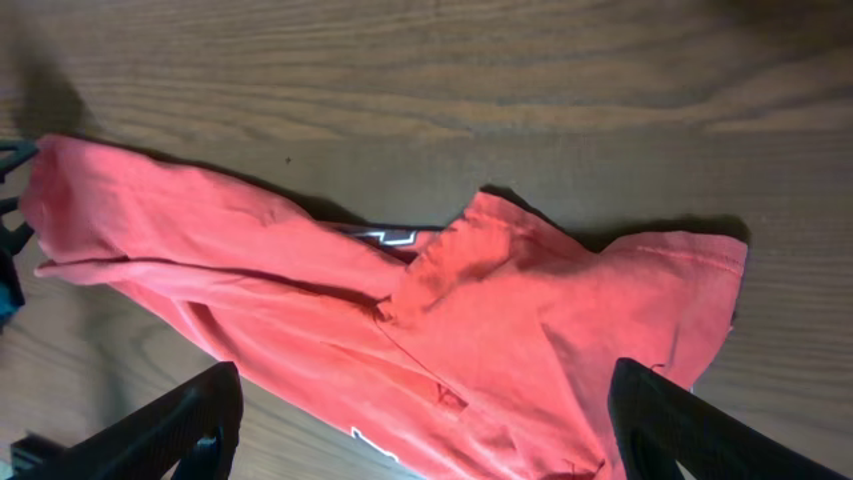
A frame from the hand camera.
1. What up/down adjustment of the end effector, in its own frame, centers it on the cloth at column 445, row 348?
12 centimeters down.
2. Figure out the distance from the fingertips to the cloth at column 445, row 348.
Approximately 20 centimeters.
